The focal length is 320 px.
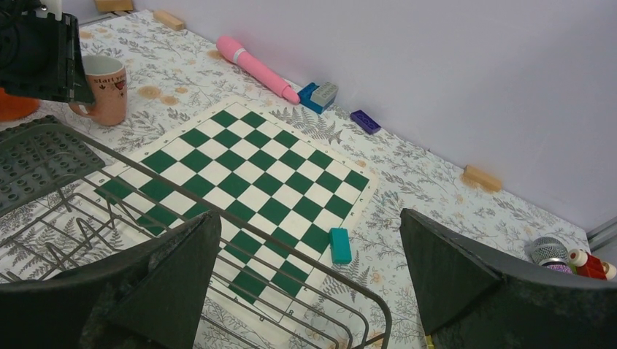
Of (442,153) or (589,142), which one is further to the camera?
(442,153)

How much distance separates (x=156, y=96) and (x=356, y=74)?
38.5 cm

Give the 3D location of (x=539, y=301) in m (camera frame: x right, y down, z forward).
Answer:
(0.043, 0.024, 0.058)

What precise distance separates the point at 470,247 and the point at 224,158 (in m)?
0.458

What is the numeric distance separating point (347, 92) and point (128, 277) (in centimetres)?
64.7

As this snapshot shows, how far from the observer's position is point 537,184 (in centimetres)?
61.5

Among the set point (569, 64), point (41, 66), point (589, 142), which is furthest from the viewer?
point (589, 142)

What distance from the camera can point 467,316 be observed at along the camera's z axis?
85 mm

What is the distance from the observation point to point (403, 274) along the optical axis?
449 mm

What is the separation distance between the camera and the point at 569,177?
0.581 m

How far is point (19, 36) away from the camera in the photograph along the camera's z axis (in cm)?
31.2

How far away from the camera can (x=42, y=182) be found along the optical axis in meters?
0.395

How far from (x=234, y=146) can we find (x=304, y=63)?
0.268 meters

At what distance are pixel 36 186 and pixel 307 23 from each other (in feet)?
1.689

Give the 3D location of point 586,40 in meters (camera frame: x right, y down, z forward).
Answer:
(0.405, -0.195, 0.453)

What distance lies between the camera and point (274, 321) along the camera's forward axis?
0.362m

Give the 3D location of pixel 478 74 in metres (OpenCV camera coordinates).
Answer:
(0.295, -0.173, 0.544)

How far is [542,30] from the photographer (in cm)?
46.8

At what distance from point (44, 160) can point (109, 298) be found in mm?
463

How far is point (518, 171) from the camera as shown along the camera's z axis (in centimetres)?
61.6

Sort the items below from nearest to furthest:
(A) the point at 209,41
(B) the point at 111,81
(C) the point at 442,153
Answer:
(B) the point at 111,81 < (C) the point at 442,153 < (A) the point at 209,41

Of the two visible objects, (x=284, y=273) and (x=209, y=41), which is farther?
(x=209, y=41)

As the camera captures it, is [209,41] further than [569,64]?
Yes
